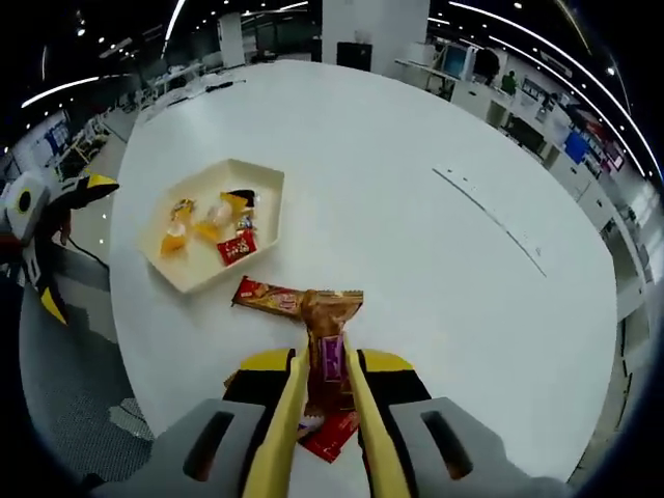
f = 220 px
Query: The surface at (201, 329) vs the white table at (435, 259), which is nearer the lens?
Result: surface at (201, 329)
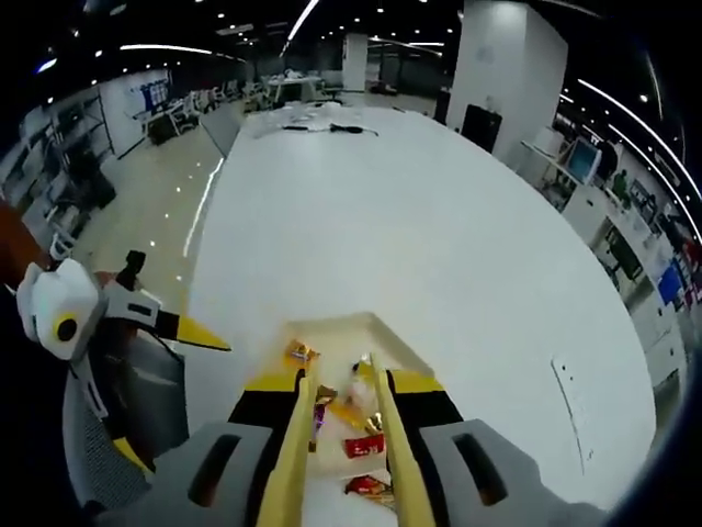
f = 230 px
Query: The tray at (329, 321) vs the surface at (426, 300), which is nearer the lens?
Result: tray at (329, 321)
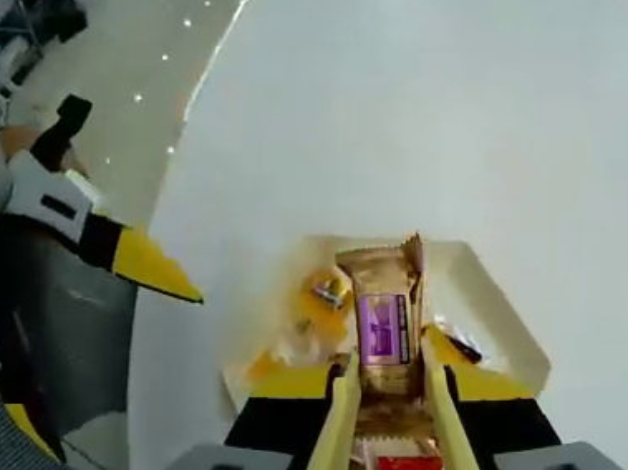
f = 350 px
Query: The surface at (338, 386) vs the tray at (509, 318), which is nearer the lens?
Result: surface at (338, 386)
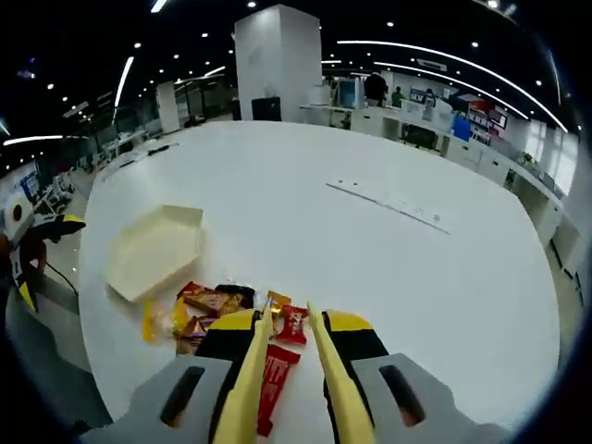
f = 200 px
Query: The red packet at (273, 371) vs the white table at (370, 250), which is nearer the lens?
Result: red packet
